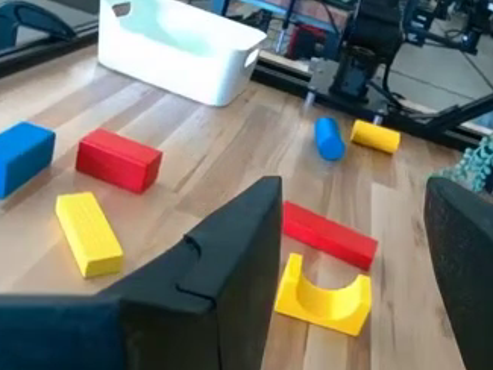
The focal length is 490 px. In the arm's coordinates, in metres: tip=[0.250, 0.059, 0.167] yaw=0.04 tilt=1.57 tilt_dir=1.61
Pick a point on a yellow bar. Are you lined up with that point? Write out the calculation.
Yellow bar: at (96, 249)
Spot straight below the gripper: below the picture
Gap right in the picture ~ -0.107 m
Gap up in the picture ~ 0.172 m
Picture right, in the arm's axes = (cos(yaw), sin(yaw)) = (cos(0.04), sin(0.04)) = (0.999, 0.040)
Picture up, in the arm's axes = (-sin(yaw), cos(yaw)) = (-0.040, 0.999)
Move = gap right * picture right + gap up * picture up = -0.107 * (0.999, 0.040) + 0.172 * (-0.040, 0.999) = (-0.114, 0.168) m
Target = tip + move = (0.250, 0.059) + (-0.114, 0.168) = (0.136, 0.227) m
Length of the move = sqrt((-0.114)**2 + 0.168**2) = 0.203 m
Lined up (within 0.02 m)? 0.203 >= 0.02, so no
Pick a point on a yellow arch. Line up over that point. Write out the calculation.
Yellow arch: at (335, 310)
Spot straight below the gripper: below the picture
Gap right in the picture ~ 0.058 m
Gap up in the picture ~ 0.180 m
Picture right, in the arm's axes = (cos(yaw), sin(yaw)) = (cos(0.04), sin(0.04)) = (0.999, 0.040)
Picture up, in the arm's axes = (-sin(yaw), cos(yaw)) = (-0.040, 0.999)
Move = gap right * picture right + gap up * picture up = 0.058 * (0.999, 0.040) + 0.180 * (-0.040, 0.999) = (0.051, 0.182) m
Target = tip + move = (0.250, 0.059) + (0.051, 0.182) = (0.301, 0.241) m
Length of the move = sqrt(0.051**2 + 0.182**2) = 0.189 m
Lined up before moving (within 0.02 m)? 0.189 >= 0.02, so no
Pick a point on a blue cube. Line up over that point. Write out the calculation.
Blue cube: at (5, 163)
Spot straight below the gripper: below the picture
Gap right in the picture ~ -0.193 m
Gap up in the picture ~ 0.215 m
Picture right, in the arm's axes = (cos(yaw), sin(yaw)) = (cos(0.04), sin(0.04)) = (0.999, 0.040)
Picture up, in the arm's axes = (-sin(yaw), cos(yaw)) = (-0.040, 0.999)
Move = gap right * picture right + gap up * picture up = -0.193 * (0.999, 0.040) + 0.215 * (-0.040, 0.999) = (-0.201, 0.207) m
Target = tip + move = (0.250, 0.059) + (-0.201, 0.207) = (0.049, 0.266) m
Length of the move = sqrt((-0.201)**2 + 0.207**2) = 0.289 m
Lined up before moving (within 0.02 m)? 0.289 >= 0.02, so no
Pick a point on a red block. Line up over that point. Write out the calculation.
Red block: at (117, 159)
Spot straight below the gripper: below the picture
Gap right in the picture ~ -0.131 m
Gap up in the picture ~ 0.267 m
Picture right, in the arm's axes = (cos(yaw), sin(yaw)) = (cos(0.04), sin(0.04)) = (0.999, 0.040)
Picture up, in the arm's axes = (-sin(yaw), cos(yaw)) = (-0.040, 0.999)
Move = gap right * picture right + gap up * picture up = -0.131 * (0.999, 0.040) + 0.267 * (-0.040, 0.999) = (-0.142, 0.261) m
Target = tip + move = (0.250, 0.059) + (-0.142, 0.261) = (0.108, 0.320) m
Length of the move = sqrt((-0.142)**2 + 0.261**2) = 0.297 m
Lined up before moving (within 0.02 m)? 0.297 >= 0.02, so no
